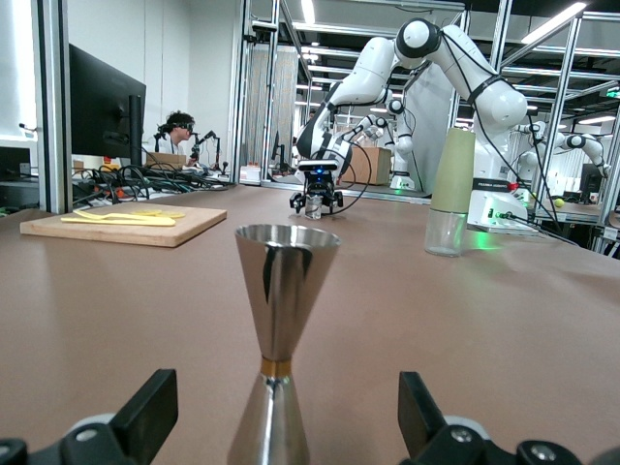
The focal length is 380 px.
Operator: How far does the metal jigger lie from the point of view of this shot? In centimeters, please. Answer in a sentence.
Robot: Relative to the camera, the metal jigger sits at a depth of 14.1 centimetres.
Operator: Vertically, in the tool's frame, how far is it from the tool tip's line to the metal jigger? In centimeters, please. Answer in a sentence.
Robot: To line the gripper up with the metal jigger in its own frame, it must move 5.6 centimetres up.
